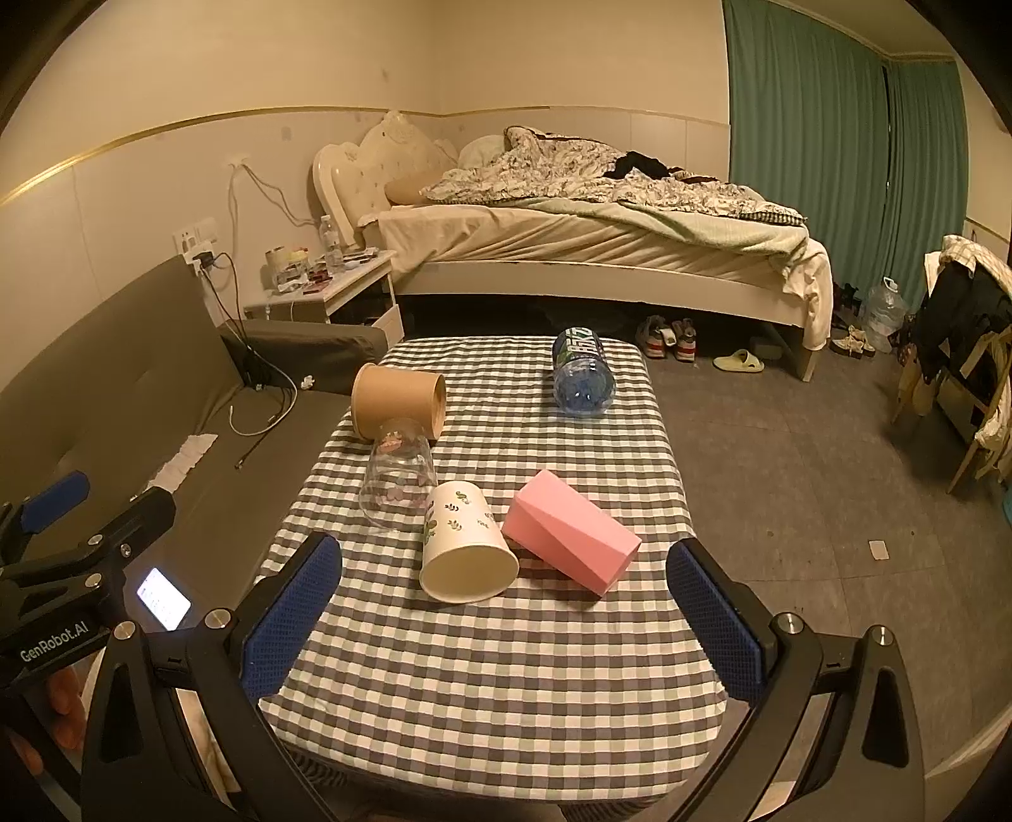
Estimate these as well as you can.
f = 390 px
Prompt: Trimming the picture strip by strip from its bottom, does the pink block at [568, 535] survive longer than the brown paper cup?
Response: no

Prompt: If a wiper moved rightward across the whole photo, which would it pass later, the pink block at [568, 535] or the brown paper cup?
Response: the pink block

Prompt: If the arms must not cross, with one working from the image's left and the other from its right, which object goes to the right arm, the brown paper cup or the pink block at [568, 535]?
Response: the pink block

